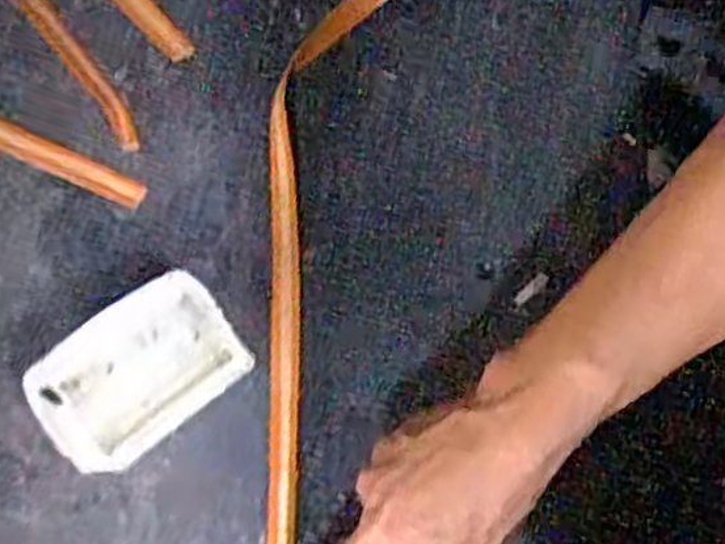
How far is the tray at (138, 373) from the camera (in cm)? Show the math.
Edge pixels: (49, 441), (219, 305)
Real span: about 11.8 cm
Apparent span = sqrt((219 - 49)^2 + (441 - 305)^2) = 218 px
Focal length: about 840 px
Distance = focal length * real span / apparent span = 840 * 11.8 / 218 = 45.5 cm
